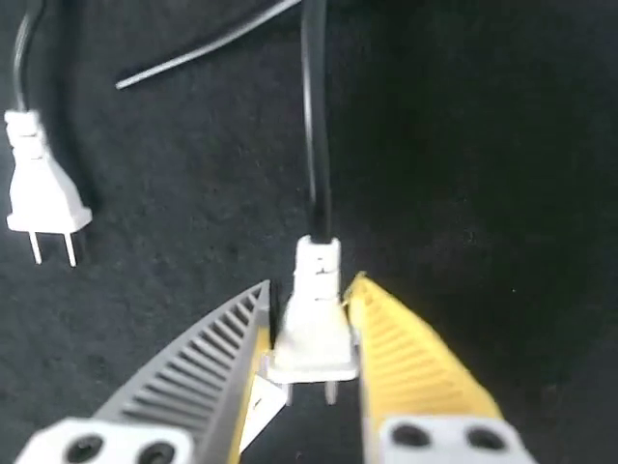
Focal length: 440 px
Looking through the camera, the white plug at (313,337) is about 12 centimetres away.
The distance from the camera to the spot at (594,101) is 15 centimetres.
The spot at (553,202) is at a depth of 16 centimetres.
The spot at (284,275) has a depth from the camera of 17 centimetres.
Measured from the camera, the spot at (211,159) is 15 centimetres away.
